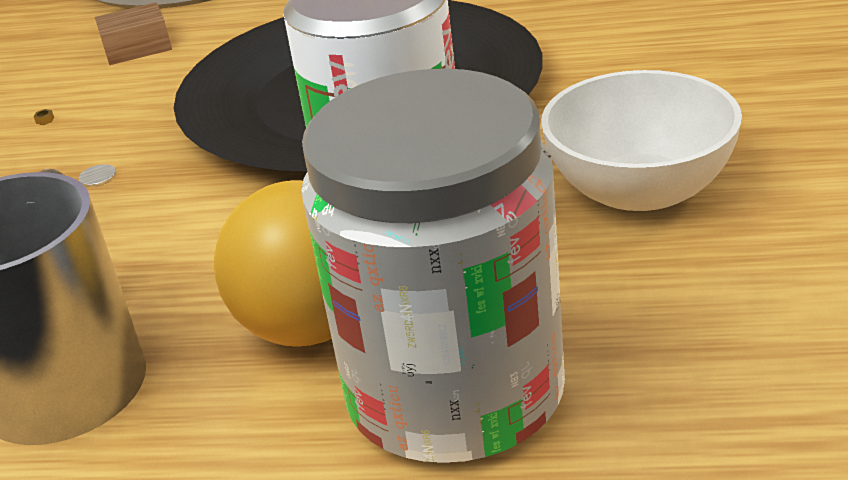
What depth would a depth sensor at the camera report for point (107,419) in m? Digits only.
0.44
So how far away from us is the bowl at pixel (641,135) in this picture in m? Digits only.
0.55
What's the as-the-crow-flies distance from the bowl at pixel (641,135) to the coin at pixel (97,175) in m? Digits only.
0.28
